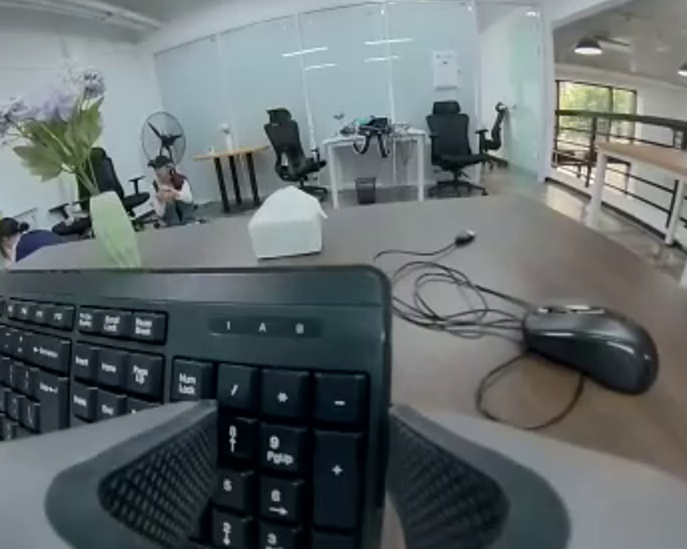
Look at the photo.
In camera coordinates, the spot at x=332, y=250 has a depth of 40cm.
The spot at x=510, y=264 and the spot at x=180, y=138 differ in depth, and the closer of them is the spot at x=510, y=264.
The camera is separated from the spot at x=108, y=100 by 273cm.
For the spot at x=422, y=230 versus the spot at x=162, y=82, the deeper object is the spot at x=162, y=82.
Measured from the camera, the spot at x=264, y=4 is 286cm away.
Taking depth into account, the spot at x=422, y=230 and the spot at x=510, y=264 are 14cm apart.
